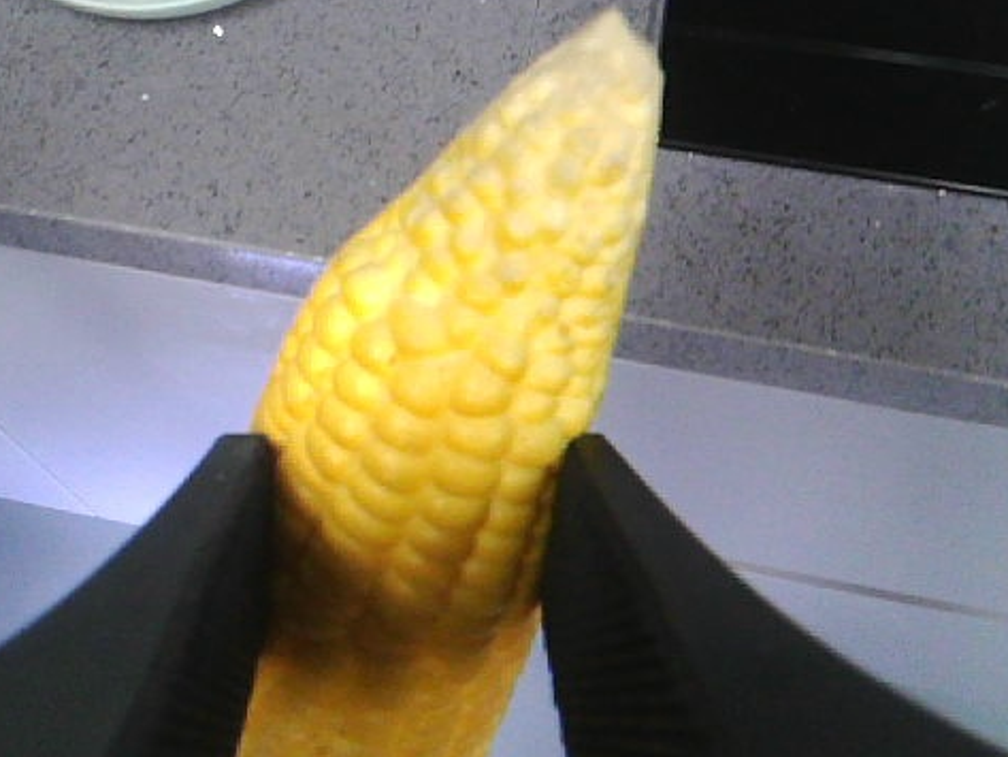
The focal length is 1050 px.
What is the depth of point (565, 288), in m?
0.10
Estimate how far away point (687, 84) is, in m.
0.49
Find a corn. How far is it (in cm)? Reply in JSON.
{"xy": [442, 367], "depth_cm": 10.2}
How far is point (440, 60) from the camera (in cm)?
49.8
